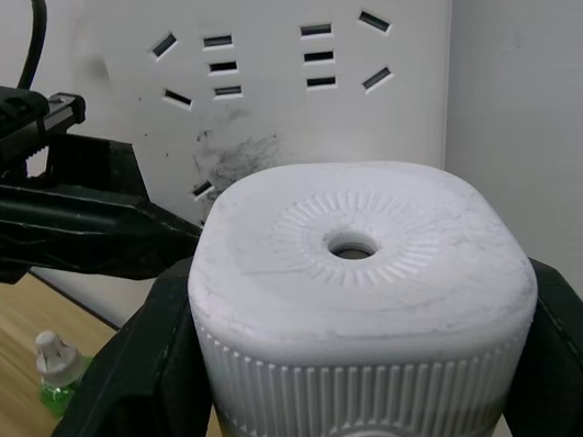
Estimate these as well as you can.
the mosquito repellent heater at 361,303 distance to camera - 61 mm
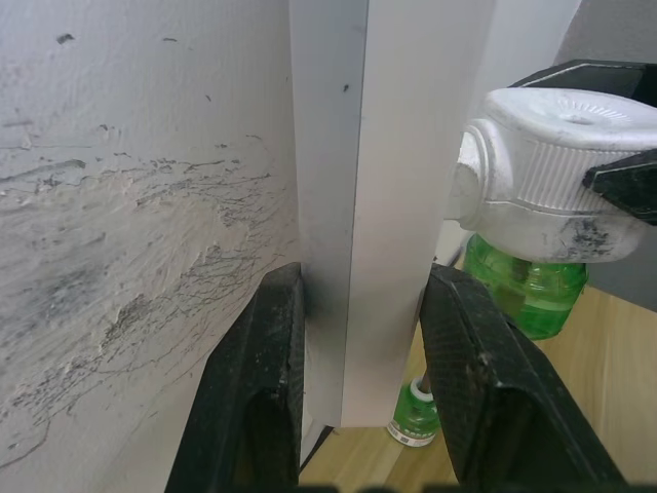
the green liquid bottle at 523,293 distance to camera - 137 mm
